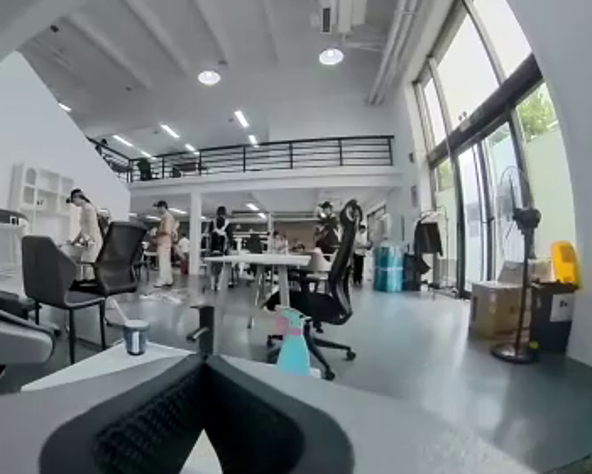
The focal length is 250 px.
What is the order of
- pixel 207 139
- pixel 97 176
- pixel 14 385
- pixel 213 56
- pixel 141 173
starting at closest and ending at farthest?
pixel 14 385, pixel 97 176, pixel 213 56, pixel 141 173, pixel 207 139

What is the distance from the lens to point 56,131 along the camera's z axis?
2650 millimetres

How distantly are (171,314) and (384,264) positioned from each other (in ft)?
13.17

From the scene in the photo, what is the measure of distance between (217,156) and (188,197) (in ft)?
4.79

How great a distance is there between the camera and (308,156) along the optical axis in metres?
6.43

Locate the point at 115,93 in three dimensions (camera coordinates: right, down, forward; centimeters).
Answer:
(-504.0, -443.8, 571.2)

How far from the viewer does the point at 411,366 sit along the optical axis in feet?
5.79

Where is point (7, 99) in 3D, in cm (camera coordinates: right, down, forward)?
(-357.6, -194.1, 168.2)

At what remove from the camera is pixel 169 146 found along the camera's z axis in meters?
7.26

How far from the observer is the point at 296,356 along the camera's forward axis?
0.57m

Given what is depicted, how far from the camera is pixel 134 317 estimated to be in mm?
2239

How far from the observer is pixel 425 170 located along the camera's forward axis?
208.41 inches

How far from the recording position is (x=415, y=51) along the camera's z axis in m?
4.35

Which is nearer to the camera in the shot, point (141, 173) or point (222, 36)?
point (222, 36)

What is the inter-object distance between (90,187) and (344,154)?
18.755ft

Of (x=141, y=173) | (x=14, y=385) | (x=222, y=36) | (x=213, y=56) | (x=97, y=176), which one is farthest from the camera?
(x=141, y=173)

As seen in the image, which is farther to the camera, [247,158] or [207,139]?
[207,139]

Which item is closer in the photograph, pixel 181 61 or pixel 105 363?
pixel 105 363

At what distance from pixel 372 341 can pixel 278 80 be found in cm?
663.0

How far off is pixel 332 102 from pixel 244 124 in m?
2.59

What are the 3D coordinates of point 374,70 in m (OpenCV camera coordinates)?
(2.192, -4.063, 6.027)

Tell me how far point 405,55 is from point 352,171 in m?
2.74

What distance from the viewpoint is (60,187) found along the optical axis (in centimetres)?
274.7
